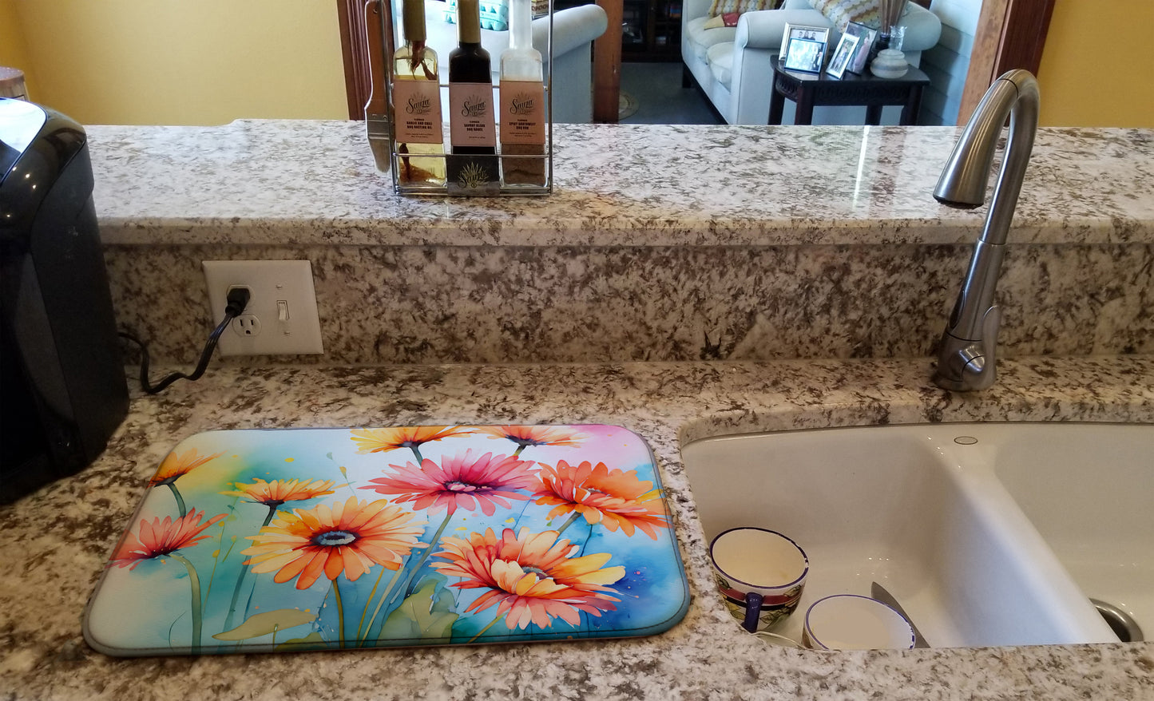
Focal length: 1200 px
Estimate, in the real 3D scene, the distance from the stainless steel faucet seen at 989,248 to the white outlet cover plate seen at 267,306.
Answer: 0.72 meters
Estimate the camera's range to the stainless steel faucet.
Answer: 1.17 meters
Measure how far the white ceramic mug seen at 855,625 and point 549,346 are from each other.
Answer: 0.42 meters
How far does the camera sit from the white outlet cover plate?
Answer: 1.24 meters
Tell me the distance between point 154,461 and point 731,218.
Answer: 0.61 meters
Estimate how far from the lens the white ceramic mug seen at 855,625 is.
Answer: 1.17 meters
What is the distance between the camera and point 152,333?
Answer: 1.25 meters
